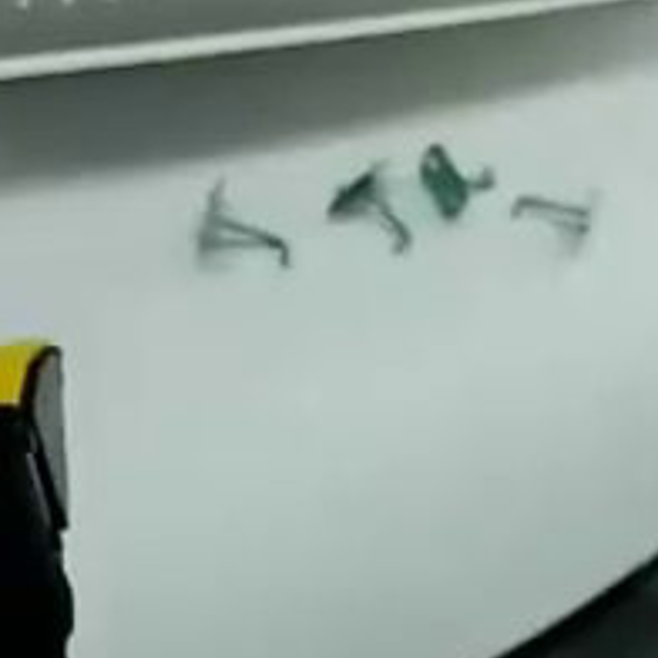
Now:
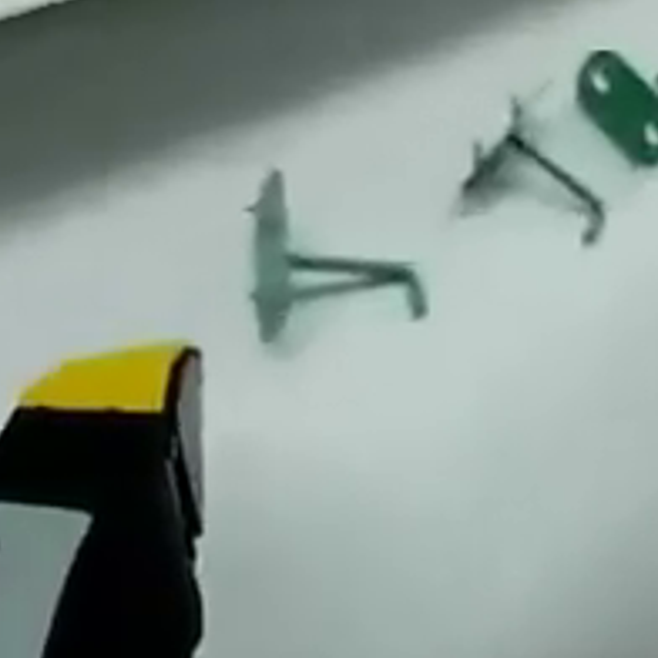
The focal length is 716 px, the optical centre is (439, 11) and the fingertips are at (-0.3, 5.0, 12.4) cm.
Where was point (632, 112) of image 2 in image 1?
[445, 185]
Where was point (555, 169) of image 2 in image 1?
[386, 207]
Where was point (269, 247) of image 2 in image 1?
[211, 212]
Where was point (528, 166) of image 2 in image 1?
[372, 203]
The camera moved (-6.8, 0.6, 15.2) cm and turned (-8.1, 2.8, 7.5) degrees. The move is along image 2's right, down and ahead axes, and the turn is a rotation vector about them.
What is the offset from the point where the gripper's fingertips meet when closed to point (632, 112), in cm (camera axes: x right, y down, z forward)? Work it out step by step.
Same point in image 1: (445, 185)
Lens distortion: small
Corrected for the turn = (445, 185) rotated by (8.1, -2.8, -7.5) degrees = (426, 81)
Shift in x = 426 - 632 = -206 px
Pixels from centre = 426 - 439 = -13 px
Depth = (focal length * move right - pixels from centre * move ahead) / shift = (716 * (-6.8) - (-13) * 15.2) / (-206) = (-4868.8 - (-197.6)) / (-206) = -4671.2 / (-206) = 22.7 cm
Right of the camera: about 6.4 cm
Down from the camera: about 3.3 cm
From the fingertips = (right, down, depth) - fingertips = (6.4, 3.3, 22.7) - (-0.3, 5.0, 12.4) = (6.7, -1.7, 10.3) cm
Between the fingers? no
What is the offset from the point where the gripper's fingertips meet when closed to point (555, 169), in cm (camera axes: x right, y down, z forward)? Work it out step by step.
Same point in image 1: (386, 207)
Lens distortion: small
Corrected for the turn = (386, 207) rotated by (8.1, -2.8, -7.5) degrees = (372, 110)
Shift in x = 372 - 555 = -183 px
Pixels from centre = 372 - 439 = -67 px
Depth = (focal length * move right - pixels from centre * move ahead) / shift = (716 * (-6.8) - (-67) * 15.2) / (-183) = (-4868.8 - (-1018.4)) / (-183) = -3850.4 / (-183) = 21.0 cm
Right of the camera = (x - centre x) * depth / focal length = (555 - 439) * 21.0 / 716 = 3.4 cm
Down from the camera = (y - centre y) * depth / focal length = (169 - 11) * 21.0 / 716 = 4.6 cm
From the fingertips = (right, down, depth) - fingertips = (3.4, 4.6, 21.0) - (-0.3, 5.0, 12.4) = (3.7, -0.4, 8.6) cm
Between the fingers? no
